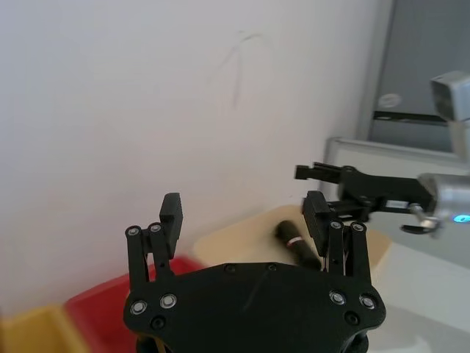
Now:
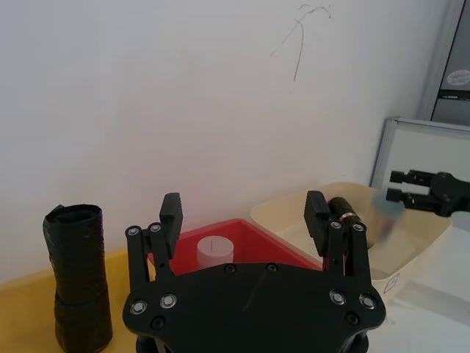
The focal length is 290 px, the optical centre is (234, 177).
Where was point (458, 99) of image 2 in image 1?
[391, 120]
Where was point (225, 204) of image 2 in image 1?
hidden
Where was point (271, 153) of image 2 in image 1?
[215, 180]
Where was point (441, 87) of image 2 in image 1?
[375, 109]
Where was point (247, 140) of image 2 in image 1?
[187, 168]
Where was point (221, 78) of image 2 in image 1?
[154, 105]
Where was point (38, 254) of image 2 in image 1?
out of view
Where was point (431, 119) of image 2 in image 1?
[369, 139]
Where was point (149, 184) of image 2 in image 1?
[72, 227]
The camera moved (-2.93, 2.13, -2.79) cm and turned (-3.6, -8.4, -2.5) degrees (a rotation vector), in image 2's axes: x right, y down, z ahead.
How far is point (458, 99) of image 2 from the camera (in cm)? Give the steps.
Same point in image 1: (391, 120)
Lens distortion: small
Without the rotation = (391, 120) rotated by (3.6, 8.4, 2.5) degrees = (457, 103)
Disparity in y = 103 - 99 = 4 px, too small to triangulate
Depth ≈ 92.1 cm
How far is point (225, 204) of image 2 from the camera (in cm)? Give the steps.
Same point in image 1: hidden, so can't triangulate
Depth ≈ 55.5 cm
